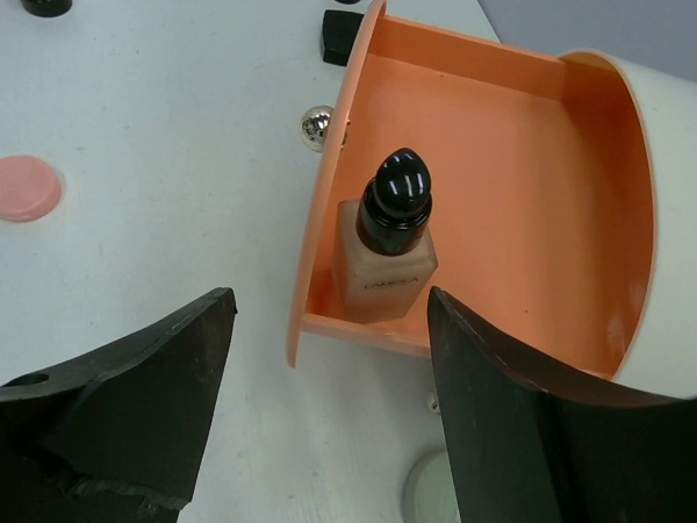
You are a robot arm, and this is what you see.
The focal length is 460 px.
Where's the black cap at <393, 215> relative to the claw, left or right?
Right
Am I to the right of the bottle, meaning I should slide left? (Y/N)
N
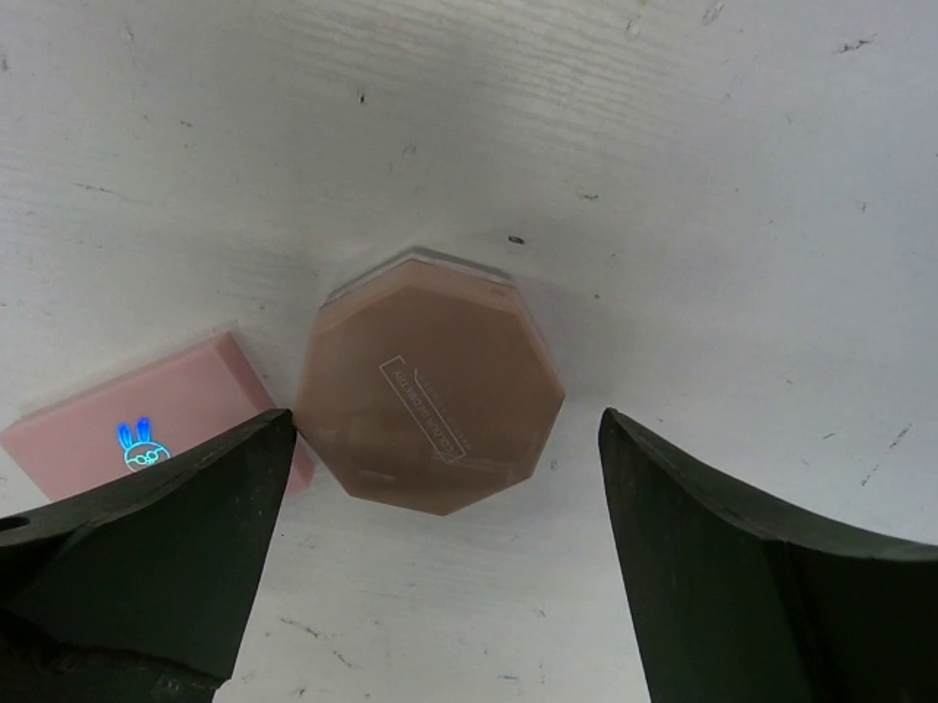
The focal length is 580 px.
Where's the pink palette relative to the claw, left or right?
Left
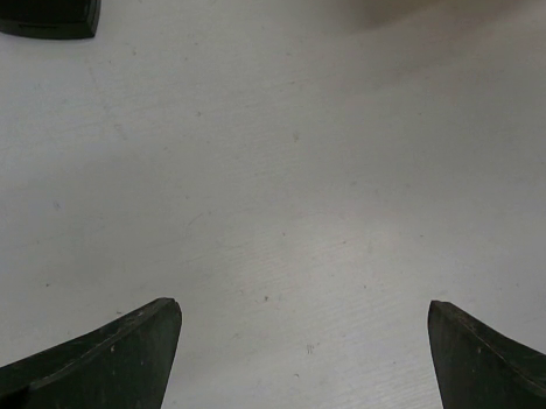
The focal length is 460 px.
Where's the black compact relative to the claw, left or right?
Left
